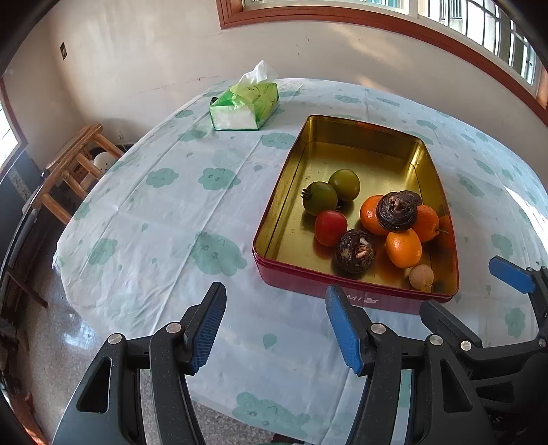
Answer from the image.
- In terms of depth, which comes first from the camera: pixel (260, 87) or pixel (333, 294)?
- Pixel (333, 294).
- Along the viewing direction, how far away is pixel (368, 331)? Roughly is fine. Don't use digits.
- Seven centimetres.
- Compute the depth of pixel (436, 157) in camera coordinates. Roughly is fine. Don't use digits.
- Twenty-eight centimetres.
